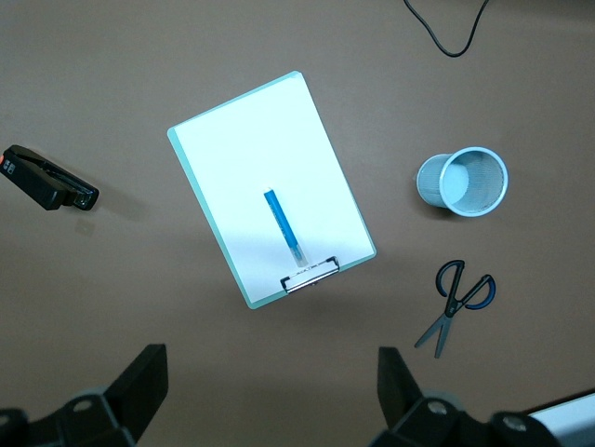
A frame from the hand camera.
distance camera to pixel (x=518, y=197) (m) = 0.557
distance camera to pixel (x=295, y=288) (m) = 0.567
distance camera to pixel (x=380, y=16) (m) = 0.532
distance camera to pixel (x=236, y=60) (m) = 0.538
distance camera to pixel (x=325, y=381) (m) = 0.588
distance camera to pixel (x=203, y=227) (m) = 0.564
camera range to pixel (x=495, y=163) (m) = 0.461
